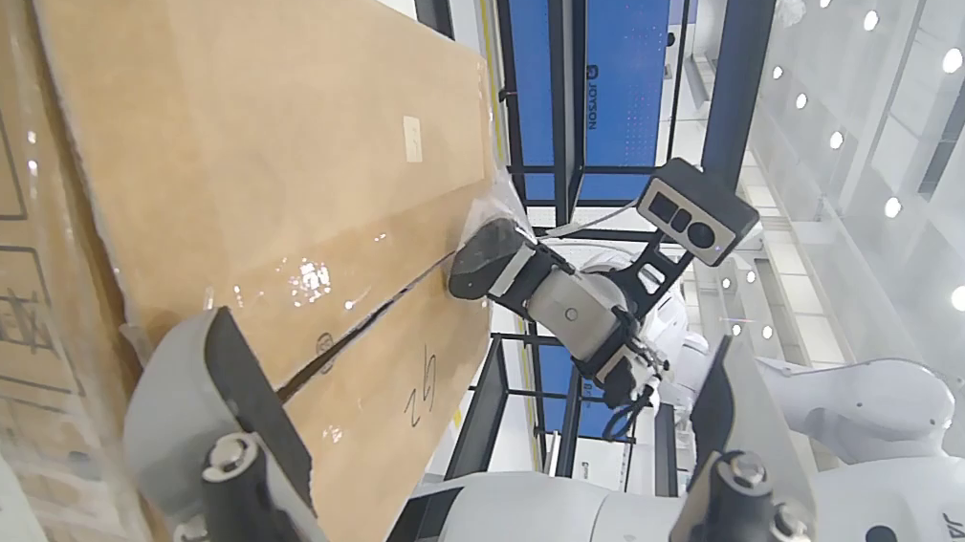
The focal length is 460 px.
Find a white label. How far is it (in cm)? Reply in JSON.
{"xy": [411, 123], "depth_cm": 21.2}
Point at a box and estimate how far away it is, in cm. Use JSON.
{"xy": [156, 119], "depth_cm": 9.1}
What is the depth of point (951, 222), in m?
3.916
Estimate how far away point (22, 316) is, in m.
0.087
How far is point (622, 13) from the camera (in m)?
2.488
